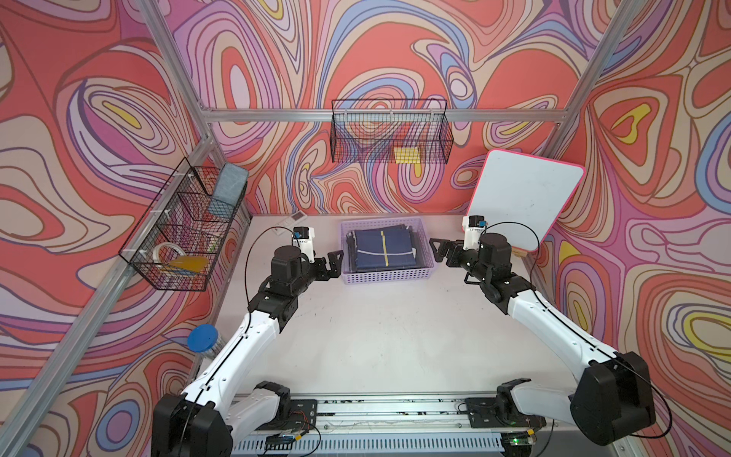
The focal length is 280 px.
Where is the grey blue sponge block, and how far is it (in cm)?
(232, 180), 82.2 cm
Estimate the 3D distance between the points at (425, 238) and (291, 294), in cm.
60.1
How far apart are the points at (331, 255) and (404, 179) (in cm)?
57.5
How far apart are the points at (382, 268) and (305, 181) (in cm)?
48.0
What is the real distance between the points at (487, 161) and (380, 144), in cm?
37.4
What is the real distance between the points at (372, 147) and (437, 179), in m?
0.304
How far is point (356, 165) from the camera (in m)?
1.090
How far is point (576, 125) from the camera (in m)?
0.896
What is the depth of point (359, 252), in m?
1.011
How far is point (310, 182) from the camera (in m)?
1.141
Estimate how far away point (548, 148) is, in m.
0.998
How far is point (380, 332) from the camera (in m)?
0.902
